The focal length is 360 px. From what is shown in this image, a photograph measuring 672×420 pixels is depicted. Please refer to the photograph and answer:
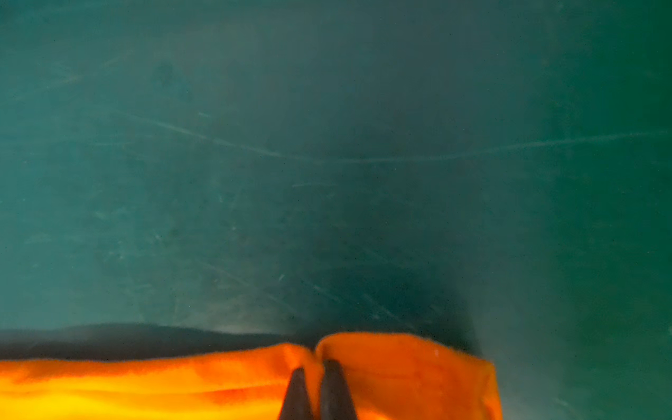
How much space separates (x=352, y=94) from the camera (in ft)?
0.29

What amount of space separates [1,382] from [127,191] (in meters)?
0.07

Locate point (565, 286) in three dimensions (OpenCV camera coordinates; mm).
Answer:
(54, 17, 91)

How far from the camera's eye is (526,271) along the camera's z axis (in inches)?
3.57

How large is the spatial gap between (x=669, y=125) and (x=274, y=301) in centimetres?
10.0

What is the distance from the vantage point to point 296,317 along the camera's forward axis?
3.72 inches

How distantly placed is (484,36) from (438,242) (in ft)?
0.15

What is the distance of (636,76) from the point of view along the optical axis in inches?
3.35

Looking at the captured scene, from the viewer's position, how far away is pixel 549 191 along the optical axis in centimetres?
8.9

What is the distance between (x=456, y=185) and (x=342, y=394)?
0.171 ft

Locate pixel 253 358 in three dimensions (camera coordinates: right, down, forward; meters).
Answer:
(-0.022, 0.037, 0.095)

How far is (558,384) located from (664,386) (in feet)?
0.07

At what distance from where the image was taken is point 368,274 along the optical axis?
9.3cm

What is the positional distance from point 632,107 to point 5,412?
0.19 meters

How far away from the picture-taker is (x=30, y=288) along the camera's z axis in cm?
9.9

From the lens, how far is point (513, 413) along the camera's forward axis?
9.5 cm

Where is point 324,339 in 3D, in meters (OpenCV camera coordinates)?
(-0.004, 0.031, 0.093)

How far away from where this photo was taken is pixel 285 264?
0.306 ft
